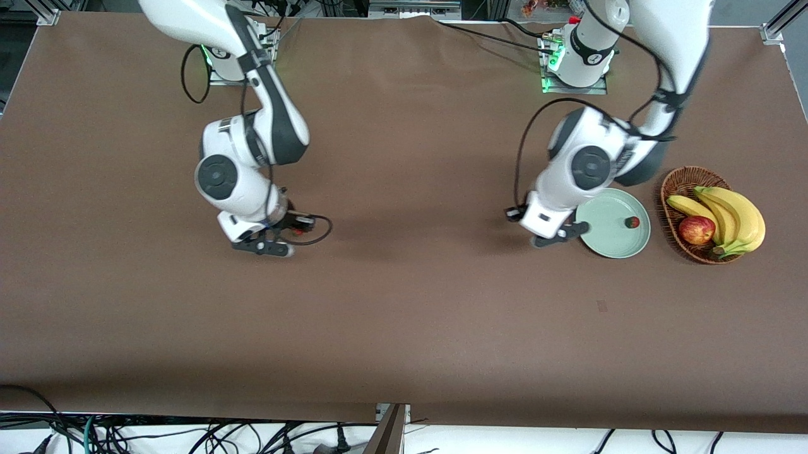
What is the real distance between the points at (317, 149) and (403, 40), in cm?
45.3
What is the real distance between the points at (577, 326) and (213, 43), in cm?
98.1
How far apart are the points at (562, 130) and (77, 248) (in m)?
1.213
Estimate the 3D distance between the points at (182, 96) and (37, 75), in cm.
46.8
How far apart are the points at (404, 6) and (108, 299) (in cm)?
189.2
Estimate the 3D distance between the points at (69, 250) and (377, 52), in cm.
102.4
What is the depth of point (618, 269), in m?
1.071
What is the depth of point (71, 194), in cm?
114.1
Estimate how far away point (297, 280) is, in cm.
106.0
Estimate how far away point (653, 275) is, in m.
1.066
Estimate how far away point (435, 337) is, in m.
1.016
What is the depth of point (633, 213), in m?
1.110
